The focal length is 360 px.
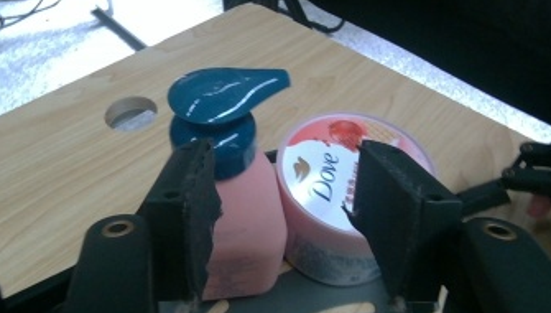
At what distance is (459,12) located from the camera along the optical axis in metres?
1.077

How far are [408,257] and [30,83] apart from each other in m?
1.564

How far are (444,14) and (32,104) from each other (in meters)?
1.139

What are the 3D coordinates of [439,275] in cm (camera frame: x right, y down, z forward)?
(3.6, 2.6, 8.0)

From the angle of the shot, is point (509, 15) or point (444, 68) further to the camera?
point (444, 68)

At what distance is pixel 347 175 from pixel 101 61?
1455 mm

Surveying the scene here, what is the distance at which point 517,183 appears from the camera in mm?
256

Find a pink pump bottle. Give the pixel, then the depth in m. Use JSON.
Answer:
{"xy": [242, 213], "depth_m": 0.163}

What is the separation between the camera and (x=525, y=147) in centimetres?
26.3

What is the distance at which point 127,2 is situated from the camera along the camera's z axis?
1.731m

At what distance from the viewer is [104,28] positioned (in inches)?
61.32

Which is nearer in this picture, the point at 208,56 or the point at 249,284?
the point at 249,284

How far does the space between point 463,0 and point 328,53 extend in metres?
0.853

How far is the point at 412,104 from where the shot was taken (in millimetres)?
374

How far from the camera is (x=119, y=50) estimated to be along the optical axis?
145.8cm

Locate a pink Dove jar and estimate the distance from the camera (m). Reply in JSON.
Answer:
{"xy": [324, 185], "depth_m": 0.207}

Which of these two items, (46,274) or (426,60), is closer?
(46,274)

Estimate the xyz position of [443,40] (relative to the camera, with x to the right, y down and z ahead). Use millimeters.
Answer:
(525, -365, 1153)

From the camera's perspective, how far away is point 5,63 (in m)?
1.353
